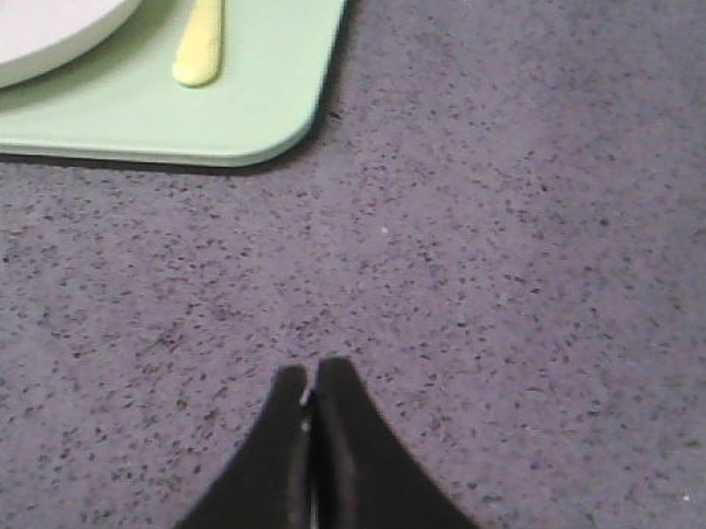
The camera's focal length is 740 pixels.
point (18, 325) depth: 11 inches
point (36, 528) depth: 9 inches
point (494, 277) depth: 11 inches
